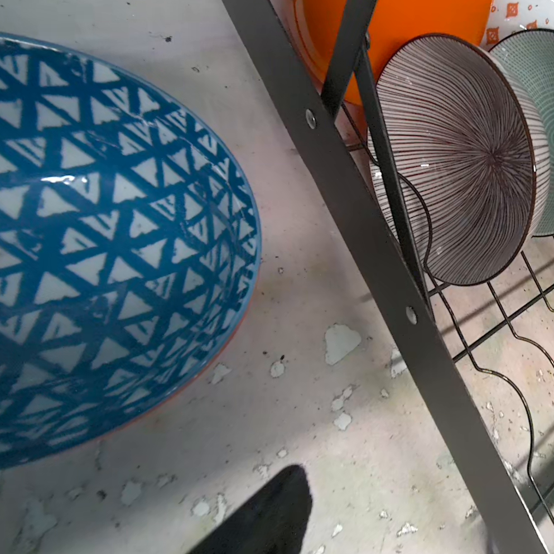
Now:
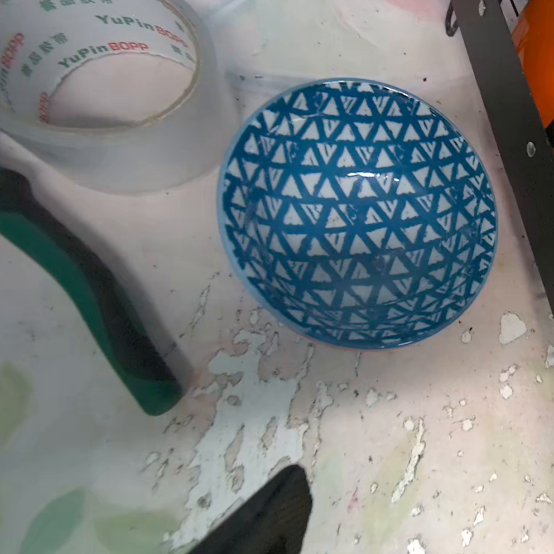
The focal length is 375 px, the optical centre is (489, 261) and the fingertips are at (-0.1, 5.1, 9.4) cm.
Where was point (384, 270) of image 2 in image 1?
[107, 315]
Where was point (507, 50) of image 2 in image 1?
out of view
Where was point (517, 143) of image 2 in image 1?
[296, 113]
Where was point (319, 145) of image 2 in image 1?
out of view
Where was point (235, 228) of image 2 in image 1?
out of view
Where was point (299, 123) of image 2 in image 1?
out of view
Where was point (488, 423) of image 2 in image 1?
[322, 466]
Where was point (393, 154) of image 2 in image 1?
[87, 146]
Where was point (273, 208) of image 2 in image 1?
out of view
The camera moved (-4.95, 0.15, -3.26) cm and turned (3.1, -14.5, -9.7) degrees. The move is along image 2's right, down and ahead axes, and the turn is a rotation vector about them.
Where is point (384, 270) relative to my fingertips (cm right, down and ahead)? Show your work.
Match in image 1: (107, 315)
Lens distortion: small
Without the rotation = (107, 315) rotated by (-3.1, 14.5, 9.7) degrees = (258, 277)
Disparity in x = 258 − 384 = -126 px
Pixels from centre = 258 − 489 = -231 px
Depth = (focal length × move right − pixels from centre × move ahead) / disparity = (375 × (-4.95) − (-231) × (-3.26)) / (-126) = (-1856.25 − 753.06) / (-126) = -2609.31 / (-126) = 20.7 cm
Right of the camera = (x − centre x) × depth / focal length = (384 − 489) × 20.7 / 375 = -5.8 cm
Down from the camera = (y − centre y) × depth / focal length = (270 − 261) × 20.7 / 375 = 0.5 cm
Offset = (right, down, depth) − fingertips = (-5.8, 0.5, 20.7) − (-0.1, 5.1, 9.4) = (-5.7, -4.6, 11.3) cm
Would the fingertips close on that exact spot? no
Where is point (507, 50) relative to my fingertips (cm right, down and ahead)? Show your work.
Match in image 1: out of view, so can't triangulate
Estimated depth ≈ 22.3 cm
Right of the camera ≈ 1.1 cm
Down from the camera ≈ -11.7 cm
Offset = (right, down, depth) − fingertips = (1.1, -11.7, 22.3) − (-0.1, 5.1, 9.4) = (1.2, -16.8, 12.9) cm
Would the fingertips close on that exact spot? no
